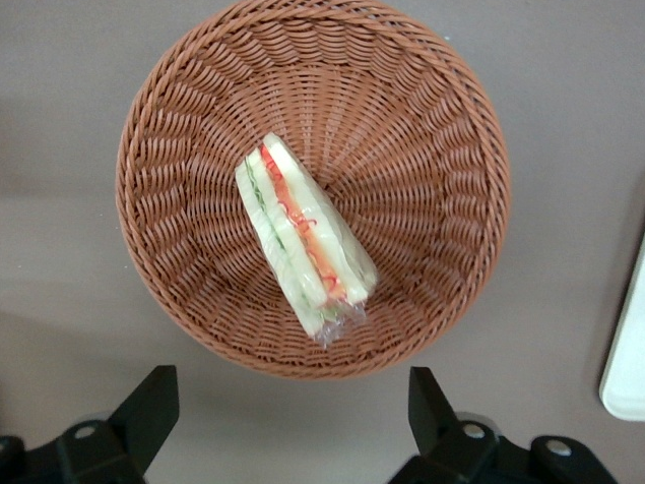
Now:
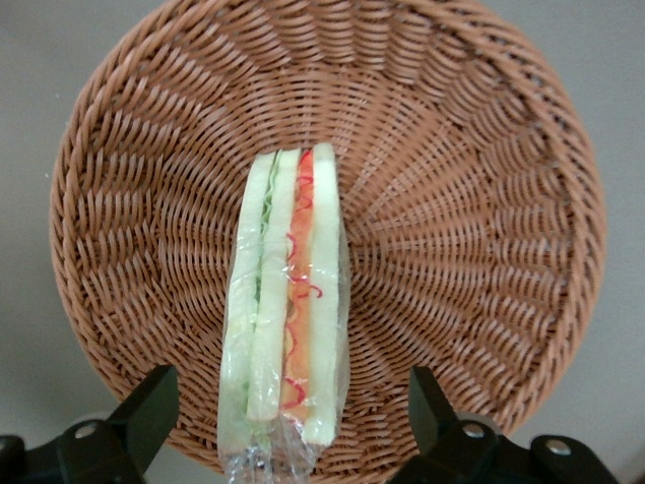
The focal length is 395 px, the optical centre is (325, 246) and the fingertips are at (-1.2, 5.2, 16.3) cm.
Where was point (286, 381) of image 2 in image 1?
[323, 279]
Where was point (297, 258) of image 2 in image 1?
[291, 211]
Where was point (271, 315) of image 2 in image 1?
[295, 250]
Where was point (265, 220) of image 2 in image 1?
[261, 202]
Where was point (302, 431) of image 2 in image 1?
[347, 298]
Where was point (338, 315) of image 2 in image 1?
[332, 226]
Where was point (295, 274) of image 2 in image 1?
[295, 220]
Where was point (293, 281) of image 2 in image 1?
[296, 225]
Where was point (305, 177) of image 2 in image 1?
[269, 162]
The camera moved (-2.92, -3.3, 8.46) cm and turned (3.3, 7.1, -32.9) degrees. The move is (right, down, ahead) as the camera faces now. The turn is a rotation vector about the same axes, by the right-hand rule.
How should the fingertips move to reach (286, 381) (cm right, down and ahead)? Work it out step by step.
Same point in image 1: (323, 279)
Lens distortion: small
With the camera's turn undone = (323, 279) rotated by (-3.3, -7.1, 32.9) degrees = (252, 281)
Shift in y = 281 − 381 = -100 px
Pixels from centre = 281 − 246 = 35 px
Depth = (focal length × move down − pixels from centre × move ahead) / shift = (395 × (-3.3) − 35 × 8.46) / (-100) = (-1303.5 − 296.1) / (-100) = -1599.6 / (-100) = 16.0 cm
Right of the camera = (x − centre x) × depth / focal length = (286 − 325) × 16.0 / 395 = -1.6 cm
Down from the camera = (y − centre y) × depth / focal length = (381 − 246) × 16.0 / 395 = 5.5 cm
Offset = (right, down, depth) − fingertips = (-1.6, 5.5, 16.0) − (-1.2, 5.2, 16.3) = (-0.4, 0.3, -0.3) cm
Between the fingers? yes
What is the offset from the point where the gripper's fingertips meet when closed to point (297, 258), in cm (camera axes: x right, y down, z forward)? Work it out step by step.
Same point in image 1: (291, 211)
Lens distortion: small
With the camera's turn undone = (291, 211) rotated by (-3.3, -7.1, 32.9) degrees = (262, 206)
Shift in y = 206 − 258 = -52 px
Pixels from centre = 206 − 246 = -40 px
Depth = (focal length × move down − pixels from centre × move ahead) / shift = (395 × (-3.3) − (-40) × 8.46) / (-52) = (-1303.5 − (-338.4)) / (-52) = -965.1 / (-52) = 18.6 cm
Right of the camera = (x − centre x) × depth / focal length = (297 − 325) × 18.6 / 395 = -1.3 cm
Down from the camera = (y − centre y) × depth / focal length = (258 − 246) × 18.6 / 395 = 0.6 cm
Offset = (right, down, depth) − fingertips = (-1.3, 0.6, 18.6) − (-1.2, 5.2, 16.3) = (-0.1, -4.6, 2.3) cm
Between the fingers? no
